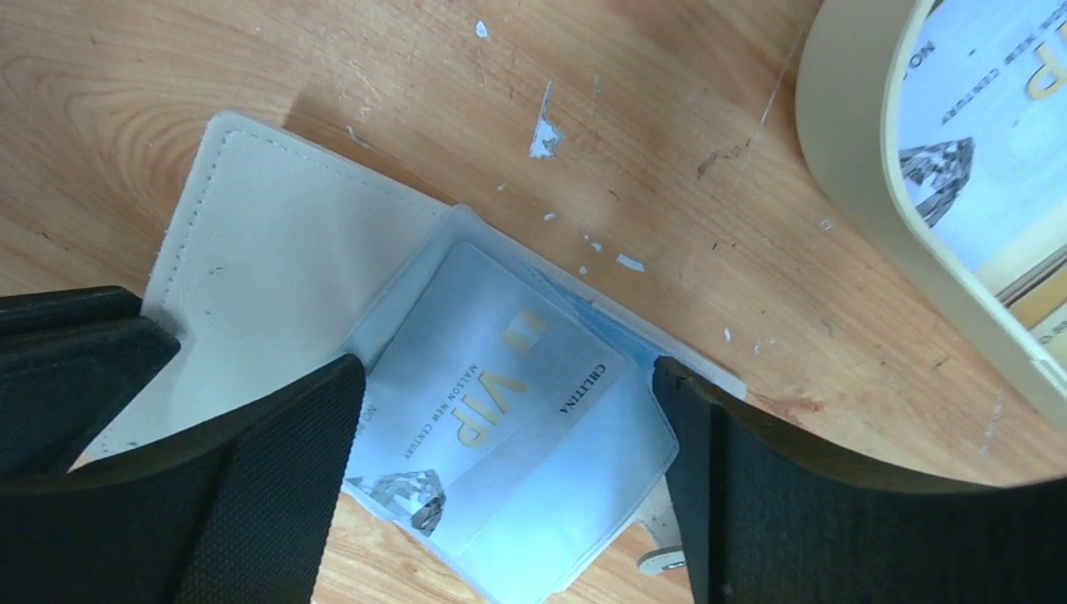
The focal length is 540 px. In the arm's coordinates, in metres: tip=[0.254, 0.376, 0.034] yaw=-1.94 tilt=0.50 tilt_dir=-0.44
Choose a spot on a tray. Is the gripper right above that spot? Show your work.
Tray: pixel (856, 165)
Where the gripper would land: (506, 370)
Offset right in the image ≈ 0.070 m
Offset up in the image ≈ 0.058 m
Image right, in the arm's axes = (cos(yaw), sin(yaw)) = (cos(-1.94), sin(-1.94)) = (-0.361, -0.933)
Image up, in the arm's axes = (-sin(yaw), cos(yaw)) = (0.933, -0.361)
Move = offset right * image right + offset up * image up = 0.070 * (-0.361, -0.933) + 0.058 * (0.933, -0.361) = (0.029, -0.086) m
Target = tip + move = (0.254, 0.376) + (0.029, -0.086) = (0.283, 0.290) m
Length of the move = sqrt(0.029^2 + (-0.086)^2) = 0.091 m
Lined up (within 0.02 m)? 0.091 >= 0.02, so no
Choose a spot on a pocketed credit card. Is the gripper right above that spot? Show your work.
Pocketed credit card: pixel (503, 422)
Where the gripper would land: (506, 370)
Offset right in the image ≈ -0.001 m
Offset up in the image ≈ -0.011 m
Image right, in the arm's axes = (cos(yaw), sin(yaw)) = (cos(-1.94), sin(-1.94)) = (-0.361, -0.933)
Image up, in the arm's axes = (-sin(yaw), cos(yaw)) = (0.933, -0.361)
Move = offset right * image right + offset up * image up = -0.001 * (-0.361, -0.933) + (-0.011) * (0.933, -0.361) = (-0.010, 0.005) m
Target = tip + move = (0.254, 0.376) + (-0.010, 0.005) = (0.244, 0.381) m
Length of the move = sqrt((-0.010)^2 + 0.005^2) = 0.011 m
Lined up (within 0.02 m)? 0.011 < 0.02, so yes
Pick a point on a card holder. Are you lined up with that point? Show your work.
Card holder: pixel (264, 240)
Where the gripper would land: (506, 370)
Offset right in the image ≈ -0.054 m
Offset up in the image ≈ 0.040 m
Image right, in the arm's axes = (cos(yaw), sin(yaw)) = (cos(-1.94), sin(-1.94)) = (-0.361, -0.933)
Image up, in the arm's axes = (-sin(yaw), cos(yaw)) = (0.933, -0.361)
Move = offset right * image right + offset up * image up = -0.054 * (-0.361, -0.933) + 0.040 * (0.933, -0.361) = (0.057, 0.036) m
Target = tip + move = (0.254, 0.376) + (0.057, 0.036) = (0.311, 0.412) m
Length of the move = sqrt(0.057^2 + 0.036^2) = 0.067 m
Lined up (within 0.02 m)? 0.067 >= 0.02, so no
